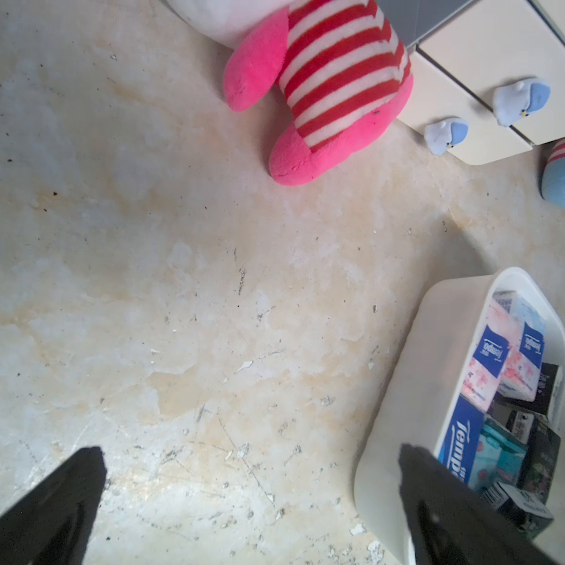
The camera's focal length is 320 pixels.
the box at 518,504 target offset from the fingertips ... 18.4 cm right; 14.3 cm down; 7.0 cm forward
